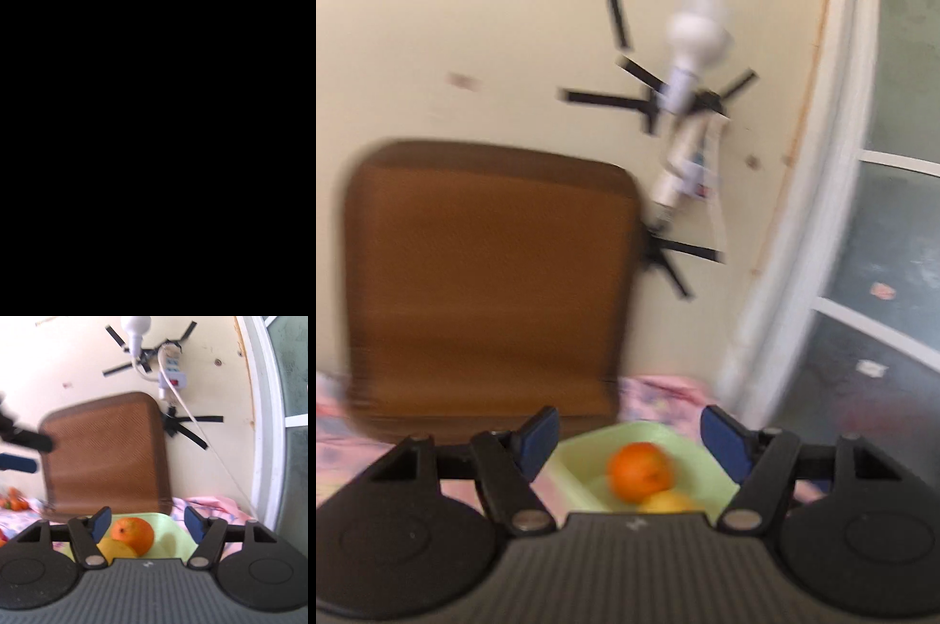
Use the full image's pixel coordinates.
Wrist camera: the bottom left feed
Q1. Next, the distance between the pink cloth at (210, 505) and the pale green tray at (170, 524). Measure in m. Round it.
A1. Measured in 3D, the distance from the pink cloth at (210, 505) to the pale green tray at (170, 524) is 0.18 m.

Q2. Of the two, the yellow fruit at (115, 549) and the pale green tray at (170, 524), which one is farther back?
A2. Comparing the yellow fruit at (115, 549) with the pale green tray at (170, 524), the object at greater depth is the pale green tray.

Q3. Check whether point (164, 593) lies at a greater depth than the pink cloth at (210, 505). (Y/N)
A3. N

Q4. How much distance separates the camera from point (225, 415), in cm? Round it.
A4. Measured from the camera, point (225, 415) is 45 cm away.

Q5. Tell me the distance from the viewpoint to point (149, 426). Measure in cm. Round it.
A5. The distance from the camera to point (149, 426) is 44 cm.

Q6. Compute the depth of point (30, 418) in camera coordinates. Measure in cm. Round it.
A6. The estimated depth of point (30, 418) from the camera is 47 cm.

